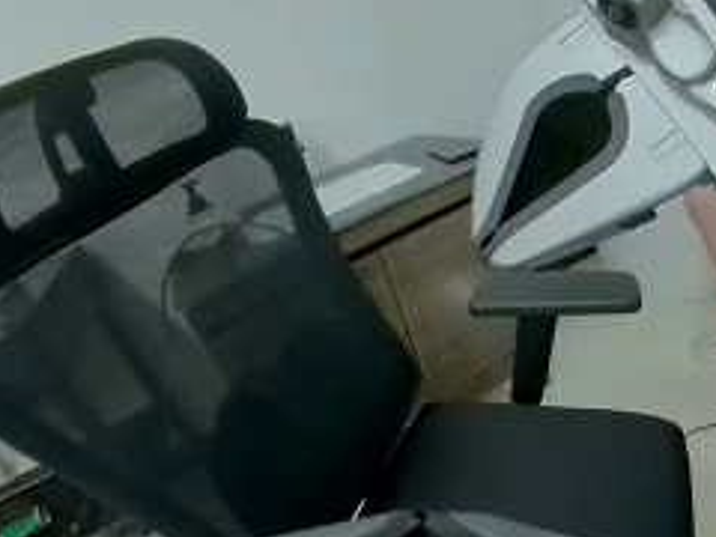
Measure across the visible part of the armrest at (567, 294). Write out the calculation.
Real size ≈ 23.2 cm
Edges: (473, 292), (640, 297)
Apparent size = √((640 - 473)² + (297 - 292)²) = 167 px
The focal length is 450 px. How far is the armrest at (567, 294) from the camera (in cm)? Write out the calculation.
Distance = focal length × real size / apparent size = 450 × 23.2 / 167 = 62.5 cm
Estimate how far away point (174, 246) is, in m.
0.47
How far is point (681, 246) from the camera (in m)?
1.40
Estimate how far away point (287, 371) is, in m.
0.56
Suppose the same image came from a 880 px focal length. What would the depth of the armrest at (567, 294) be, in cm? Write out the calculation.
Distance = focal length × real size / apparent size = 880 × 23.2 / 167 = 122.3 cm
